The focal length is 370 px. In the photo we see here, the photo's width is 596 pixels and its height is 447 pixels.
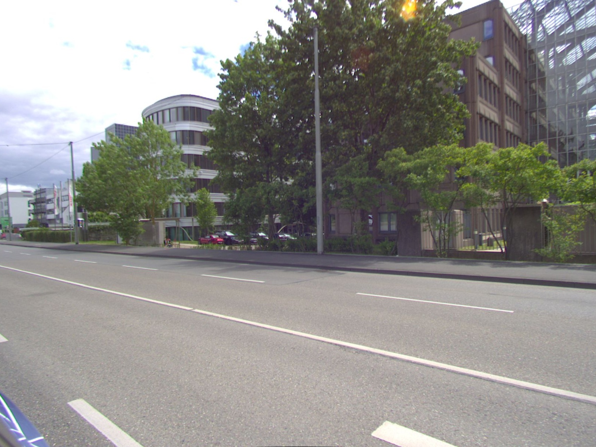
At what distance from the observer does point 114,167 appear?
28.7m

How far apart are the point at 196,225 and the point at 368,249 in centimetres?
4084

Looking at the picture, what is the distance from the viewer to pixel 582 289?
26.8 ft

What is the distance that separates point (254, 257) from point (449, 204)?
28.3 ft

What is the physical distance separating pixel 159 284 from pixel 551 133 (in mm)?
40402

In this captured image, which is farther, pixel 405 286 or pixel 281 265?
pixel 281 265

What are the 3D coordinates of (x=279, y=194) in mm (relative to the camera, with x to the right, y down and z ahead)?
(-971, -1499, 19617)

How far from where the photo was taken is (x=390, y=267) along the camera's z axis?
12093mm

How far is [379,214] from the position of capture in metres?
30.4

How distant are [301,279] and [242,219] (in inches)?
452

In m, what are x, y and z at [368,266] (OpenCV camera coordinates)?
(2.41, 1.41, 12.63)

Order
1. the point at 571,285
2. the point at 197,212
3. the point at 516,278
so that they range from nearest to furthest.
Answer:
the point at 571,285 < the point at 516,278 < the point at 197,212

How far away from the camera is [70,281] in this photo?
11.6 meters

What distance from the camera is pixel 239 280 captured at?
432 inches

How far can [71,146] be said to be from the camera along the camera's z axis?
3746cm

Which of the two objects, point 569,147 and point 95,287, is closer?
point 95,287

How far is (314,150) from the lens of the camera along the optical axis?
19.2 meters

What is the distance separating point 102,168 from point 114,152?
379 cm

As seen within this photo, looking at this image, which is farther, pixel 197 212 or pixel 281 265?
pixel 197 212

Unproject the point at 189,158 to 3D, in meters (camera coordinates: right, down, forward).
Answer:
(-16.10, -9.31, 55.07)

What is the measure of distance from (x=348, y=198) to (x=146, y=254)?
12815 millimetres

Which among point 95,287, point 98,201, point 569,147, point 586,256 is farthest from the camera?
point 569,147

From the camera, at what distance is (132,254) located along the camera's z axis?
23.2 meters
